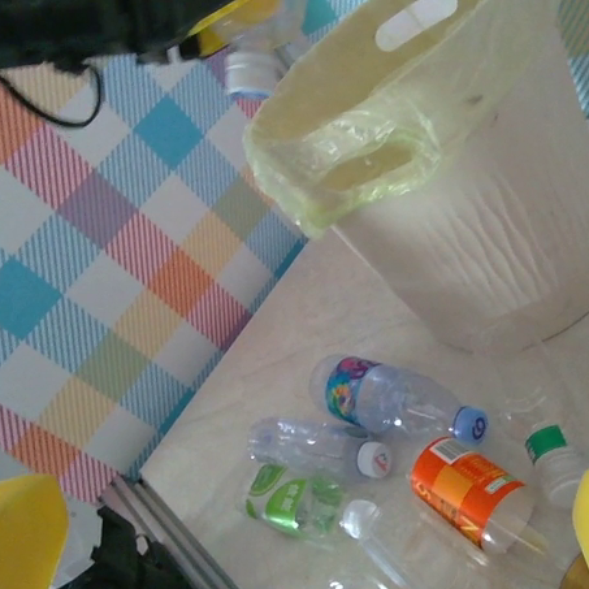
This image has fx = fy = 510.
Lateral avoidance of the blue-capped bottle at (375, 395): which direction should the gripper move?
left

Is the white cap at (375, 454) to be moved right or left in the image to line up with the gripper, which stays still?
left

